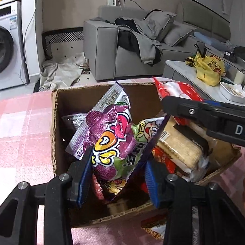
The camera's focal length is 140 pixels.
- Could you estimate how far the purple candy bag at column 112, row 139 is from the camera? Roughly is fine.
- 10 cm.
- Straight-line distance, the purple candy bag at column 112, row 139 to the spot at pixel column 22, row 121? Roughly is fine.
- 27 cm.
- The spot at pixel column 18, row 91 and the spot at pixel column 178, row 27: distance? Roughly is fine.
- 196 cm.
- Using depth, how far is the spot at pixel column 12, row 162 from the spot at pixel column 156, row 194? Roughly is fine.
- 24 cm.
